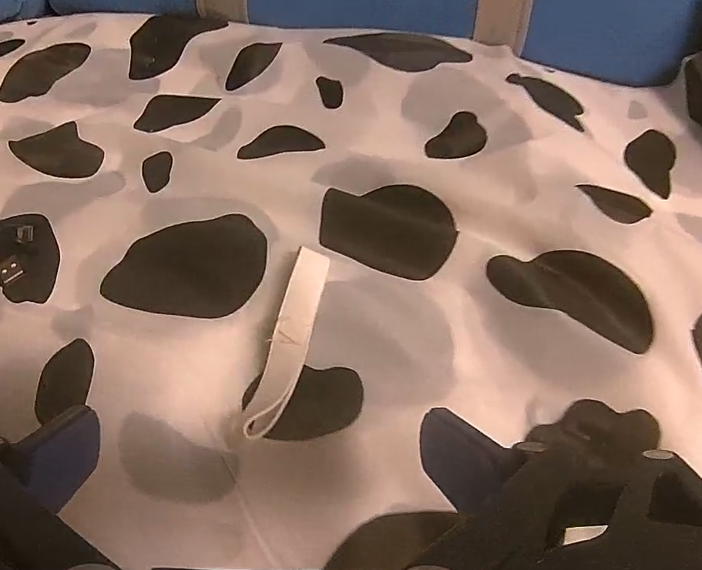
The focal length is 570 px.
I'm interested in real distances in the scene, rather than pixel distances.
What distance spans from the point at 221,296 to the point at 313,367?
6.0cm

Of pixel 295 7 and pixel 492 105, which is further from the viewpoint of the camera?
pixel 295 7

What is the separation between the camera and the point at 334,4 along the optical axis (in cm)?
40.6

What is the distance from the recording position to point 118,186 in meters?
0.307

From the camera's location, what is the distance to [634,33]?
1.267 ft

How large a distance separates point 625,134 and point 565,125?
0.082m

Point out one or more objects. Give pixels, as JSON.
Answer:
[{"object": "coiled black USB cable", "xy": [10, 270]}]

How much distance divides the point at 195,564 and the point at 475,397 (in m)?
0.123

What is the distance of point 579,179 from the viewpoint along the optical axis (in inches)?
11.47

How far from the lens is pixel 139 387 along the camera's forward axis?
0.224 meters

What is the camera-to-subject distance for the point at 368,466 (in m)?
0.198

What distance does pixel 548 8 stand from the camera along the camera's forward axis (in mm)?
386

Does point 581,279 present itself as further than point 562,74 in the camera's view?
No

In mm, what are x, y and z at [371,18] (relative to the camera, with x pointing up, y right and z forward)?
(203, 21, 410)

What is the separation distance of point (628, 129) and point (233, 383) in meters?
0.333

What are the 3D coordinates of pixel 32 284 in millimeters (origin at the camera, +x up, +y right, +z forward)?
(0, -156, 255)

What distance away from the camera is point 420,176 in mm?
307

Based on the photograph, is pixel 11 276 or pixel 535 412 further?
pixel 11 276
